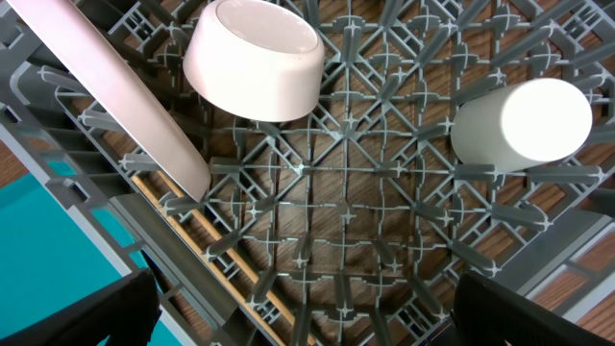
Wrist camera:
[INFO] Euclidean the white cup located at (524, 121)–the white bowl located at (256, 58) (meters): 0.190
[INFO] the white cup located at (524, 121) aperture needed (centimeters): 6.2
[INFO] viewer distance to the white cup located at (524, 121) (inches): 8.4
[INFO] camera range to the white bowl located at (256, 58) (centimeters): 21.5
